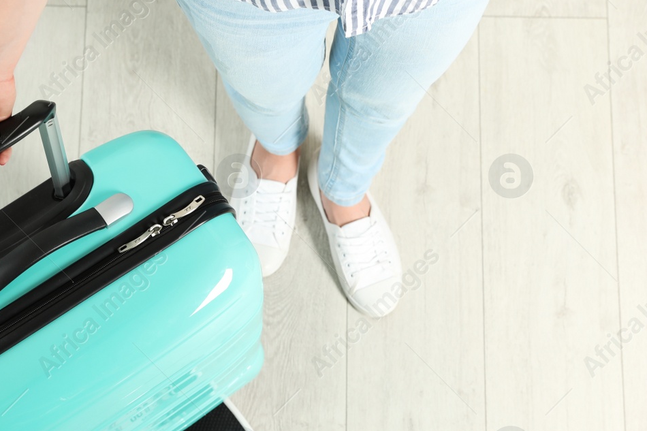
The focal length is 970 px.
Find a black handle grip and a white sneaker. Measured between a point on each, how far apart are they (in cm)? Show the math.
Black handle grip: pixel (35, 252), depth ≈ 93.8 cm
White sneaker: pixel (362, 256), depth ≈ 141.9 cm
Difference across the image ≈ 31.1 cm
Depth difference = 141.9 − 93.8 = 48.1 cm
Straight-line distance = √(difference across the image² + depth difference²) = √(31.1² + 48.1²) = 57.3 cm
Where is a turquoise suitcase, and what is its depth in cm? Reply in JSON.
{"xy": [68, 316], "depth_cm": 96.2}
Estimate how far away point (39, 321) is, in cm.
95.3
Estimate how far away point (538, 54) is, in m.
1.54
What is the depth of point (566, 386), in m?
1.45
